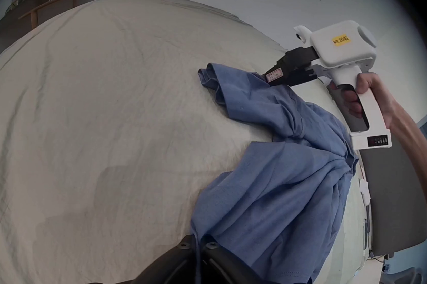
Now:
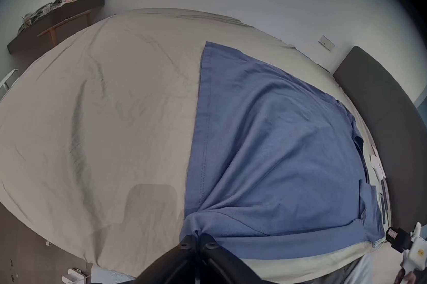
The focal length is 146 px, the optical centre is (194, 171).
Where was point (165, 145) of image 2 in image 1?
[116, 237]
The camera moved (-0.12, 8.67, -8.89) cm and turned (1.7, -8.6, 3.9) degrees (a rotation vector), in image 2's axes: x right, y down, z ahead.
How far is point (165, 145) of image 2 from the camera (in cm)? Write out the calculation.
Match in image 1: (116, 237)
Lens distortion: too large to triangulate
Depth by eye ≈ 18.2 cm
